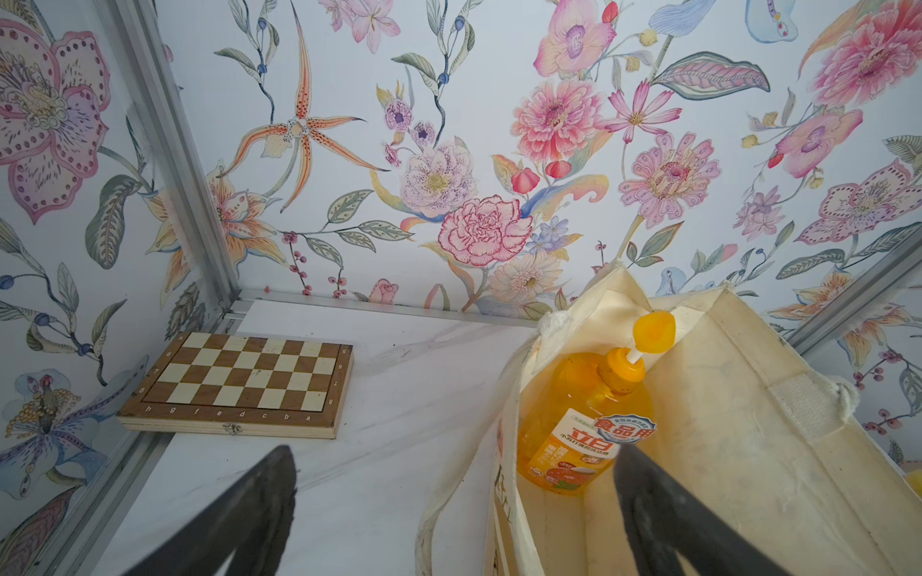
Find the depth of the chessboard seen at [222, 385]. Tell me briefly. The chessboard seen at [222, 385] sits about 16.2 in away.
Quick one: is the chessboard seen at [222, 385] under 7 in wide? (yes/no) yes
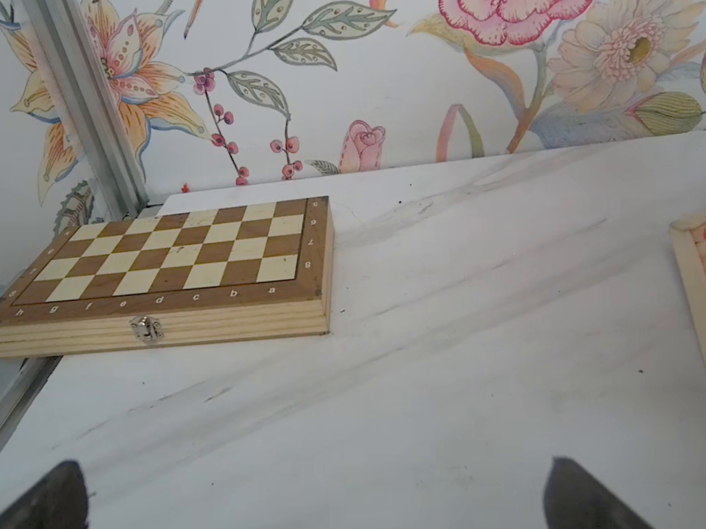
Find the depth of the wooden chessboard seen at [211, 274]. Tell me briefly. The wooden chessboard seen at [211, 274] sits about 12.7 in away.
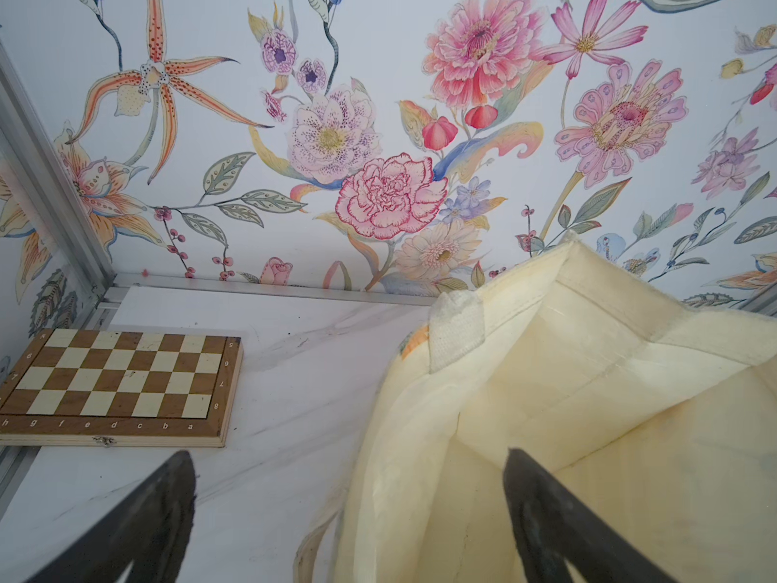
Find the depth of the chessboard seen at [94, 387]. Tell me briefly. The chessboard seen at [94, 387] sits about 14.3 in away.
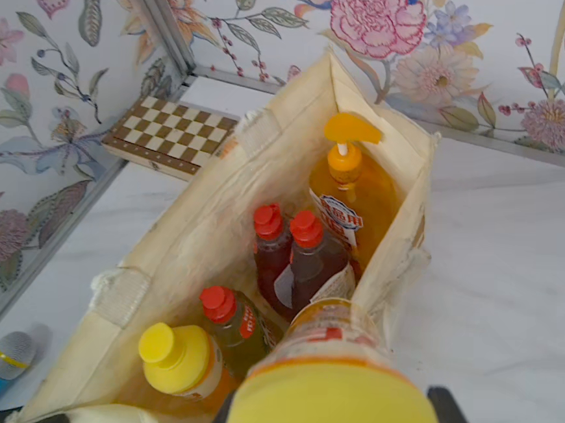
Find the depth of the microphone seen at [8, 357]. Tell me briefly. The microphone seen at [8, 357] sits about 22.2 in away.
